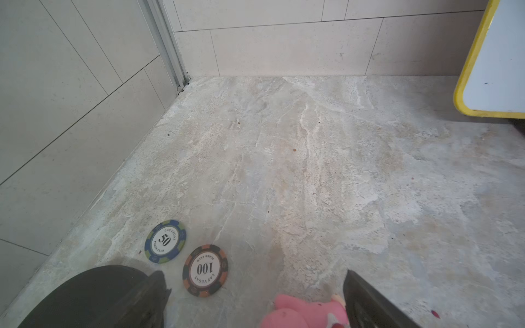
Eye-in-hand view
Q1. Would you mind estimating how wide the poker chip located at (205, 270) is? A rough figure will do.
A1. Roughly 40 mm.

